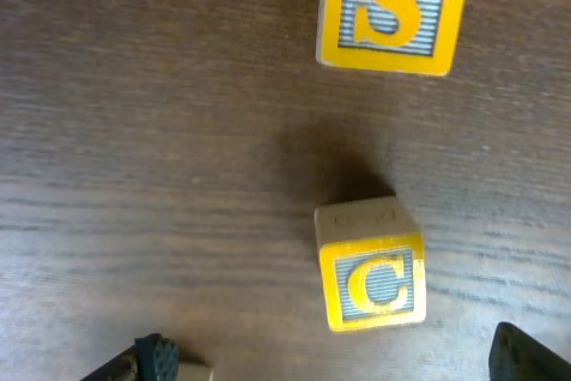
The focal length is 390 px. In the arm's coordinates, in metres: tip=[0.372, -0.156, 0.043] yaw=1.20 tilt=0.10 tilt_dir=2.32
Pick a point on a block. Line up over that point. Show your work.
Block: at (369, 233)
Spot straight below the gripper: (311, 258)
Error right in the image ≈ 0.015 m
Error up in the image ≈ 0.022 m
Image right, in the arm's axes = (cos(yaw), sin(yaw)) = (cos(1.20), sin(1.20)) = (0.362, 0.932)
Image up, in the arm's axes = (-sin(yaw), cos(yaw)) = (-0.932, 0.362)
Move = error right * image right + error up * image up = 0.015 * (0.362, 0.932) + 0.022 * (-0.932, 0.362) = (-0.015, 0.022) m
New position = tip + move = (0.372, -0.156) + (-0.015, 0.022) = (0.357, -0.134) m
Distance to move = sqrt((-0.015)^2 + 0.022^2) = 0.027 m
Already lined up (within 0.02 m)? 0.027 >= 0.02, so no
